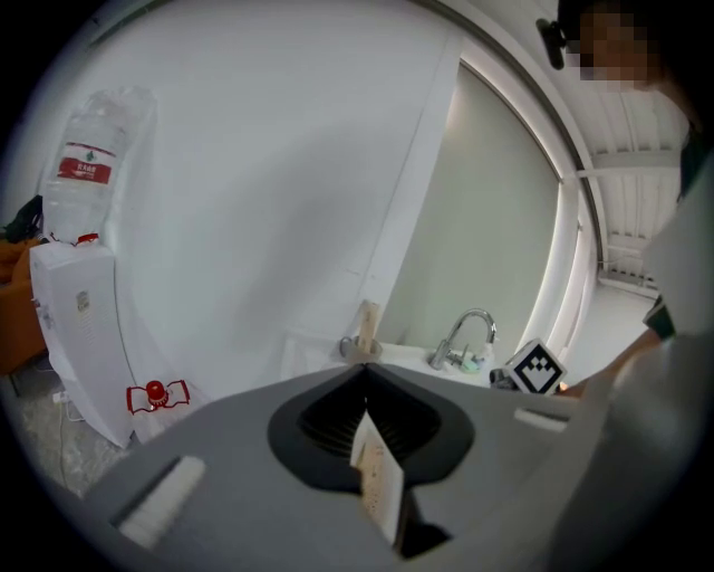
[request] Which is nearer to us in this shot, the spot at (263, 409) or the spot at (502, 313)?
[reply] spot at (263, 409)
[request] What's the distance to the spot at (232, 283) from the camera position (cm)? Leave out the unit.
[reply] 38.6
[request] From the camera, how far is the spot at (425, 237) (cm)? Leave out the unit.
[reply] 64.2
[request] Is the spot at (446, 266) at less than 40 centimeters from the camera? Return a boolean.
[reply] False
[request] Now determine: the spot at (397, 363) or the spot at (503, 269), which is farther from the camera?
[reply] spot at (503, 269)
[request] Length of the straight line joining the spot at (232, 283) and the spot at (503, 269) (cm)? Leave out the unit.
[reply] 127.1
